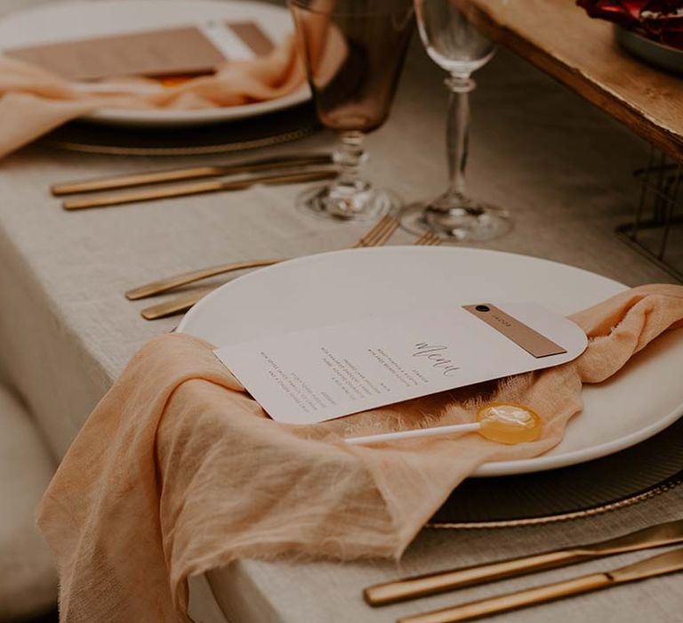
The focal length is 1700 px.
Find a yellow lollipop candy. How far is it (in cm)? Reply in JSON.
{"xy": [486, 425], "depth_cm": 84.1}
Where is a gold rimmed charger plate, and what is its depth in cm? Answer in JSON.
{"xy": [185, 136], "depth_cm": 124.4}
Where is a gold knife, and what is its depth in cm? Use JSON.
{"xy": [188, 173], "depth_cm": 118.5}
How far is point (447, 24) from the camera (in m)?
1.06
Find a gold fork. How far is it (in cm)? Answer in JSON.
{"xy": [365, 240], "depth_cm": 108.9}
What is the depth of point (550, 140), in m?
1.29
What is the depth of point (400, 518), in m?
0.79
